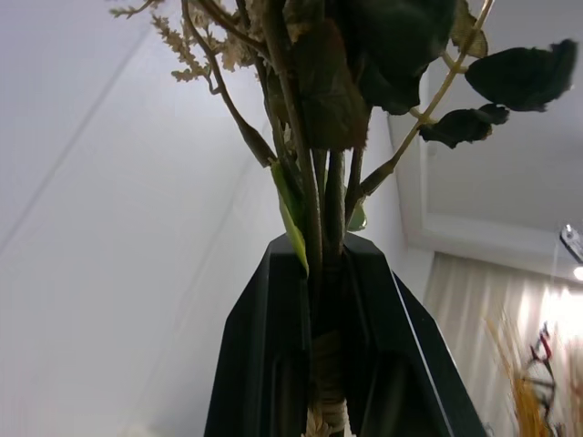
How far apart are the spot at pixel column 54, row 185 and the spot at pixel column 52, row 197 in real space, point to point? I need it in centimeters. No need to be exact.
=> 2 cm
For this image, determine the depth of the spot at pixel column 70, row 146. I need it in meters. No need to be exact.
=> 0.56 m
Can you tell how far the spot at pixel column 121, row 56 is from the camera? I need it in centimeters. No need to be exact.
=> 59 cm
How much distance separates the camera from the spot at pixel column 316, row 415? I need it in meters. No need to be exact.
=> 0.08 m
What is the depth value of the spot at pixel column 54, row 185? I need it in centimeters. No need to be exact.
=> 54 cm
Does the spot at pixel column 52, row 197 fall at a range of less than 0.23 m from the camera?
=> No
